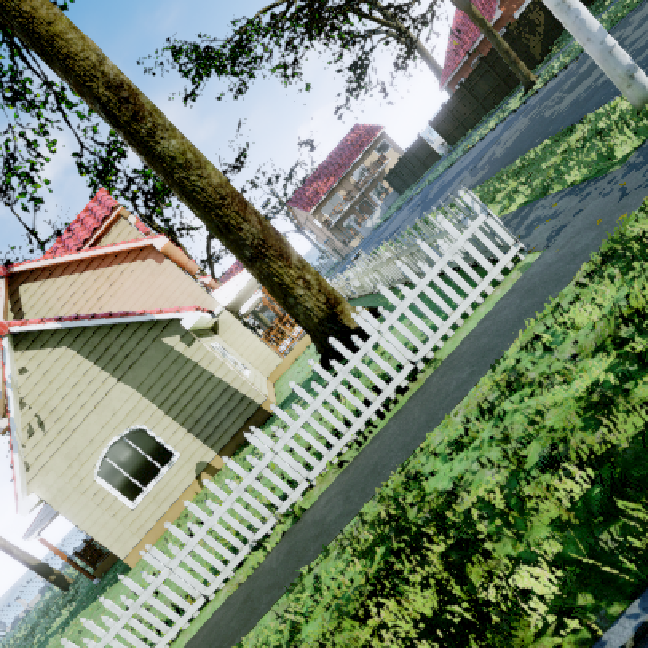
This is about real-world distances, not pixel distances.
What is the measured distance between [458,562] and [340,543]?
1706 millimetres

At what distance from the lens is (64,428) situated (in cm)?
1308

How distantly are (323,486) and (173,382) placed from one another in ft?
27.3

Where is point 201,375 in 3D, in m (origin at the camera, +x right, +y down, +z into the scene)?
(-3.28, 1.45, 13.49)

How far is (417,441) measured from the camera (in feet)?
16.1

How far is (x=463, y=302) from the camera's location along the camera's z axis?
6562 millimetres

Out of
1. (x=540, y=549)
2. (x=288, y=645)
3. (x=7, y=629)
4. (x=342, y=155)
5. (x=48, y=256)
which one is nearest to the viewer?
(x=540, y=549)

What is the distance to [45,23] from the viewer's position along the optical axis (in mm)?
9631

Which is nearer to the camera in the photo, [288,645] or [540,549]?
[540,549]

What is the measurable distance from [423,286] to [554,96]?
41.5 feet

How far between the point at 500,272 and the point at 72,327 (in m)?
10.8

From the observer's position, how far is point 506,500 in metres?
3.24

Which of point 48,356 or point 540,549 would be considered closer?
point 540,549

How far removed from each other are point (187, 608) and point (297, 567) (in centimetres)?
232

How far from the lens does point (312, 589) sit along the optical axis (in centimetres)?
429

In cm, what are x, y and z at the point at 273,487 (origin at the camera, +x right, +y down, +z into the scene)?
(-79, 255, 761)

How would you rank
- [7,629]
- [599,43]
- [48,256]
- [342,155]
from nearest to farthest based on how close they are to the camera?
[599,43], [48,256], [7,629], [342,155]

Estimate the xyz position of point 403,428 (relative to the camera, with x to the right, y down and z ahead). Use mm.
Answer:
(850, 1164, 5479)

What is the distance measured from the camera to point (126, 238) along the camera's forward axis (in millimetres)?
18558

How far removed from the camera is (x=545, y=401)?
3.67 metres

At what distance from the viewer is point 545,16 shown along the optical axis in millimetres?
27758

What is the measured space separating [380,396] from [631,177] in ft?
11.9

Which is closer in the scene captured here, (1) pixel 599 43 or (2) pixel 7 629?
(1) pixel 599 43
